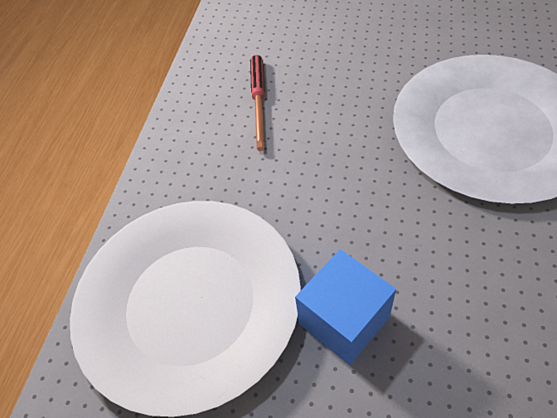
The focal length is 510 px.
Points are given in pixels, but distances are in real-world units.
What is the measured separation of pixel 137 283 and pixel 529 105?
1.522ft

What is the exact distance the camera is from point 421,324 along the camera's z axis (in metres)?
0.438

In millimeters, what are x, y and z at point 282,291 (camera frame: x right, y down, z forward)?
(3, 74, 453)

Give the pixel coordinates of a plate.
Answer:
(185,308)

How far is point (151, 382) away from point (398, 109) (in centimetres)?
37.8

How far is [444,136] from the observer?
0.551 m

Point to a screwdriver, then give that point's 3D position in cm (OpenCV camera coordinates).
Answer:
(258,96), at (-2.4, -13.3, 60.1)

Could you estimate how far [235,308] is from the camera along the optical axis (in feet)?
1.508

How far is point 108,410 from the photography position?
1.389ft

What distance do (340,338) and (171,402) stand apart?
0.472ft

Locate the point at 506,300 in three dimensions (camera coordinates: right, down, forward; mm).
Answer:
(202, 81, 443)

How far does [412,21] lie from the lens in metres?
0.673

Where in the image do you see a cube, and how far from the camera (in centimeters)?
(345,305), 39.4 centimeters

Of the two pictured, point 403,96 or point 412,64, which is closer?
point 403,96

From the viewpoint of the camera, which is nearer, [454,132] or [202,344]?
[202,344]

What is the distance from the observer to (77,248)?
139.4 cm

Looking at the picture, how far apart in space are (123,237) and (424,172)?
1.006ft

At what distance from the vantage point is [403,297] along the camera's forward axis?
1.490ft

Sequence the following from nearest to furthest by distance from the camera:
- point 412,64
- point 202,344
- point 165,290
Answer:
point 202,344 → point 165,290 → point 412,64

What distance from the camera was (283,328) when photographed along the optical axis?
430 millimetres
